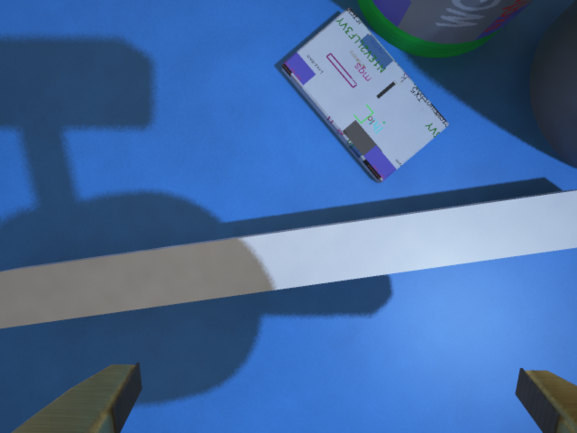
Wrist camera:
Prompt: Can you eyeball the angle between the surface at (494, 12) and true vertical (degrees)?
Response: 0 degrees

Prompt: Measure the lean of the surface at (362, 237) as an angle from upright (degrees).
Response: 90 degrees

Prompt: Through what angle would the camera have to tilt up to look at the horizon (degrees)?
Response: 90 degrees

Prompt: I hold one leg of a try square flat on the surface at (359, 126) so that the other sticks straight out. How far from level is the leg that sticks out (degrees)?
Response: 90 degrees

